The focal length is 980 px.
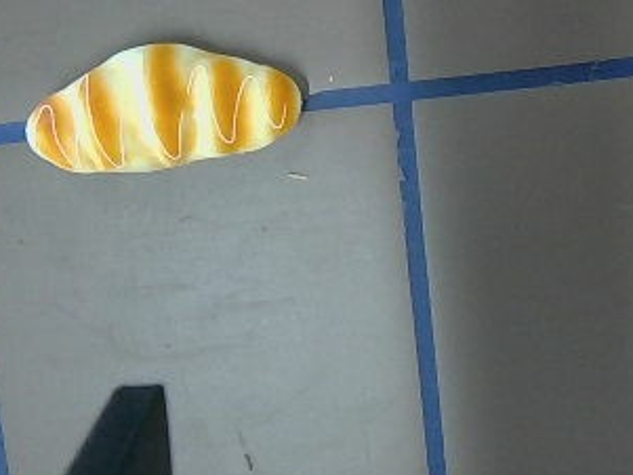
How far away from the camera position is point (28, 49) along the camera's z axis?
511 millimetres

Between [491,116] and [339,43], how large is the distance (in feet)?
0.283

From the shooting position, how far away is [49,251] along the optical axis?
53.6 cm

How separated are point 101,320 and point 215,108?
5.53 inches

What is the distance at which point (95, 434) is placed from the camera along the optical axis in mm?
130

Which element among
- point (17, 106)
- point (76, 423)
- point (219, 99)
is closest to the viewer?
point (219, 99)

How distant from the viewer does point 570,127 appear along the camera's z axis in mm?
496

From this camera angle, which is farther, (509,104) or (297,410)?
(297,410)

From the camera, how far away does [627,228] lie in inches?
19.93

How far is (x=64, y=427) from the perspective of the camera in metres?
0.560

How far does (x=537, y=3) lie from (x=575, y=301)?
15.9cm

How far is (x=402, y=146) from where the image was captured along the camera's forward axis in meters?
0.506

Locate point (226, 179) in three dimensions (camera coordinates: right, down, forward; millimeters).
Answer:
(-47, -30, 518)

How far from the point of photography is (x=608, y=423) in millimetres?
533

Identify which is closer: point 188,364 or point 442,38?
point 442,38

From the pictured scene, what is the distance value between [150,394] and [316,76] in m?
0.375

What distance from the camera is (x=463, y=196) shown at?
1.673 ft

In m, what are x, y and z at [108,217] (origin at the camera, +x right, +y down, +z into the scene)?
(-0.109, -0.011, 0.529)

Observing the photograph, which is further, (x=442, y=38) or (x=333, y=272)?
(x=333, y=272)

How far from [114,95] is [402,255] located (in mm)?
168

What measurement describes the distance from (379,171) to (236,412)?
15.5 centimetres

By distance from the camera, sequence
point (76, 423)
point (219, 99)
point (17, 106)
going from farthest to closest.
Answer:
point (76, 423)
point (17, 106)
point (219, 99)

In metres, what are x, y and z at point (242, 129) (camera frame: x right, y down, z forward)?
(-0.036, -0.053, 0.484)
